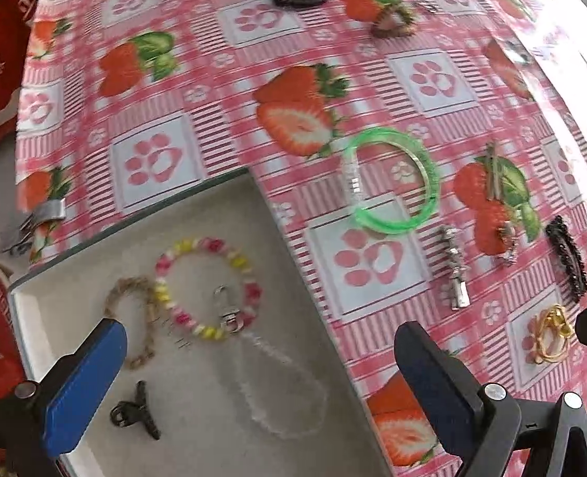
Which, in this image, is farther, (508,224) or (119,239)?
(508,224)

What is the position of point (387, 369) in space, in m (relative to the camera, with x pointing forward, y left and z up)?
(0.198, -0.065, -0.088)

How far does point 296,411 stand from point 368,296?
89 mm

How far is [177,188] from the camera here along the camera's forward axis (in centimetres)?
22.1

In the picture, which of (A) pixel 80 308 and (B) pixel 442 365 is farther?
(A) pixel 80 308

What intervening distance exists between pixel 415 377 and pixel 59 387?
0.106 m

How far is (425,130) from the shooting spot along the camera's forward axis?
235mm

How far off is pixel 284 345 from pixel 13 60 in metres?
1.019

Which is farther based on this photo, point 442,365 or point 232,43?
point 232,43

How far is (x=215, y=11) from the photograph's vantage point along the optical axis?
262mm

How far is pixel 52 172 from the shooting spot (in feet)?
0.748

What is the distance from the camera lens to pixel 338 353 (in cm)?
16.6

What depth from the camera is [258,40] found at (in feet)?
0.825

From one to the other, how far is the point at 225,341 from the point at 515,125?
1.027 feet

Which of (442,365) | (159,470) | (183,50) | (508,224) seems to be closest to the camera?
(442,365)

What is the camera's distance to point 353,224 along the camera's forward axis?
21.7cm

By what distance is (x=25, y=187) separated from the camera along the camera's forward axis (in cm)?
21.5

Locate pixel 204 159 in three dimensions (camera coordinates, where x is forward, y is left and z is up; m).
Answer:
(0.227, 0.065, 0.058)

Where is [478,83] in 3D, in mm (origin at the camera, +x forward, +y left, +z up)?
(249, -185, 147)

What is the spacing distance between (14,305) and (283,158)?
23.5cm

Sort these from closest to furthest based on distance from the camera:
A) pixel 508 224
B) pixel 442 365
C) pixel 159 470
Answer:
pixel 442 365
pixel 159 470
pixel 508 224

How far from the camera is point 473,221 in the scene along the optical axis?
0.722ft

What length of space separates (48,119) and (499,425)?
0.384m
